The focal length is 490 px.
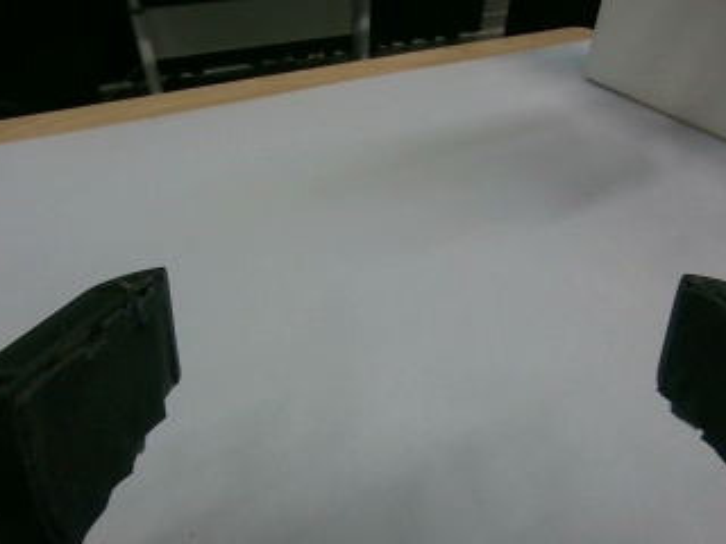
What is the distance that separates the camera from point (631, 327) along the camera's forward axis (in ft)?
0.73

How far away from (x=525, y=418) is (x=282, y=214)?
17.0 centimetres

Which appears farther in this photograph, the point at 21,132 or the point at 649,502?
the point at 21,132

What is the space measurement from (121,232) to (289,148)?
0.13m

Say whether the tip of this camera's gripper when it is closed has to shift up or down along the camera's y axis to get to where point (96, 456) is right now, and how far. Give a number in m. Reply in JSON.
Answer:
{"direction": "down", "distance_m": 0.018}

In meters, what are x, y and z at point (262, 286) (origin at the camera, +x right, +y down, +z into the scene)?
(-0.048, 0.007, 0.238)

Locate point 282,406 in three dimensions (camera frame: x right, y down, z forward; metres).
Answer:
(-0.031, 0.052, 0.188)

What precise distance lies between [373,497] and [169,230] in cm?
18.1

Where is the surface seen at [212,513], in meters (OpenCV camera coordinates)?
(-0.048, 0.077, 0.158)

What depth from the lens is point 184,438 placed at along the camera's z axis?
177 mm

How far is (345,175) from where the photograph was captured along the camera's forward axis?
12.56 inches

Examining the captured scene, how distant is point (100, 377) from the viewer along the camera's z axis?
68 millimetres

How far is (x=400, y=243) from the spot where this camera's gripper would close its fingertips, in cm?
15.5

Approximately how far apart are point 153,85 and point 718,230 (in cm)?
164.1

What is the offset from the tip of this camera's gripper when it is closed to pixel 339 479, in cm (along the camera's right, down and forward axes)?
(-2.0, 6.3, 5.4)

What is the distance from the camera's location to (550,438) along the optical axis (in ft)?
0.59

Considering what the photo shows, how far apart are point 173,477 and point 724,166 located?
393 mm

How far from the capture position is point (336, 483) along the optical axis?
0.17 metres

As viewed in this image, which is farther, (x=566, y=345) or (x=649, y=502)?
(x=566, y=345)

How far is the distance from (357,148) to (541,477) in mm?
248

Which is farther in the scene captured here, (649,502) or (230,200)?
(230,200)

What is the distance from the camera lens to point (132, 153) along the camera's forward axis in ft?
1.09

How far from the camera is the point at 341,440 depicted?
178 millimetres

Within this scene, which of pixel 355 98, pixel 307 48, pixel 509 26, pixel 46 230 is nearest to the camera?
pixel 46 230

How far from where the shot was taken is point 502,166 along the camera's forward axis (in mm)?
333

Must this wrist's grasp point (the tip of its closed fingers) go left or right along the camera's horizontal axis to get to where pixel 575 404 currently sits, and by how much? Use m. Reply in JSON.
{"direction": "right", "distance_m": 0.072}

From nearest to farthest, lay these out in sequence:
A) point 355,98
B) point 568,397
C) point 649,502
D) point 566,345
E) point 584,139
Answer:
1. point 649,502
2. point 568,397
3. point 566,345
4. point 584,139
5. point 355,98
